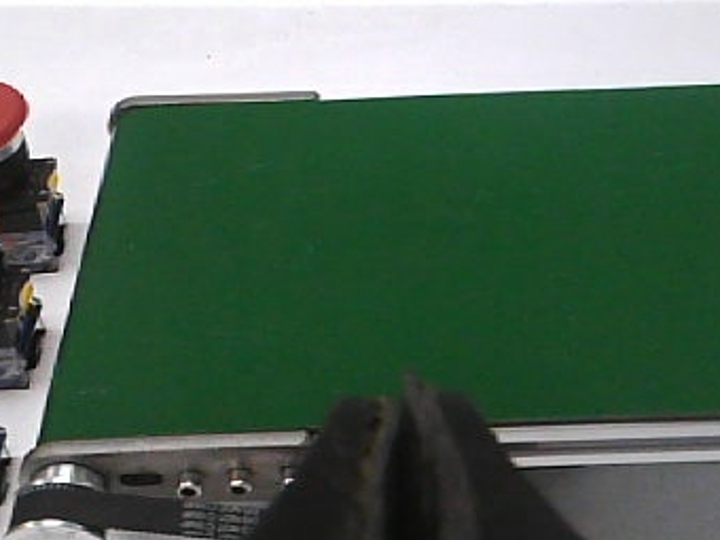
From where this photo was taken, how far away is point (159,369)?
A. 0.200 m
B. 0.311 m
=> B.
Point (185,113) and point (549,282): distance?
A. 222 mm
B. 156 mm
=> B.
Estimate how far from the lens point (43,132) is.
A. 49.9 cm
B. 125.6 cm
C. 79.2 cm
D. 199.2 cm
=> A.
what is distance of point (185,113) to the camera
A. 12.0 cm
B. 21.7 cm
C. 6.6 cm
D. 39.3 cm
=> D.
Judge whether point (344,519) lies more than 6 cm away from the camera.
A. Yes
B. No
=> A.
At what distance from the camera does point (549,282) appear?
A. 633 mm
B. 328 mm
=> B.
